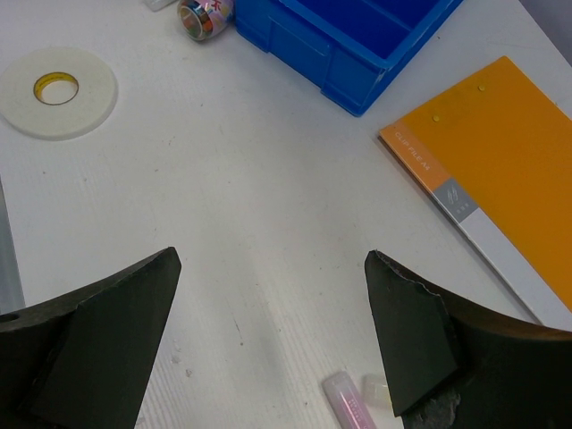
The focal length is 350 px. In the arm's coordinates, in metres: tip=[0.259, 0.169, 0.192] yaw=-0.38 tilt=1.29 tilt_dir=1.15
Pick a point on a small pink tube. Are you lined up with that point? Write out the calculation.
Small pink tube: at (349, 403)
Spot straight below the gripper: (247, 313)
Offset right in the image ≈ 0.088 m
Offset up in the image ≈ -0.072 m
Image right, in the arm's axes = (cos(yaw), sin(yaw)) = (cos(-0.38), sin(-0.38)) = (0.929, -0.371)
Image up, in the arm's axes = (-sin(yaw), cos(yaw)) = (0.371, 0.929)
Move = offset right · image right + offset up · image up = 0.088 · (0.929, -0.371) + (-0.072) · (0.371, 0.929) = (0.055, -0.100) m
Target = tip + move = (0.259, 0.169) + (0.055, -0.100) = (0.314, 0.069) m
Length of the move = √(0.055² + (-0.100)²) = 0.114 m
Lined up (within 0.02 m)? 0.114 ≥ 0.02, so no
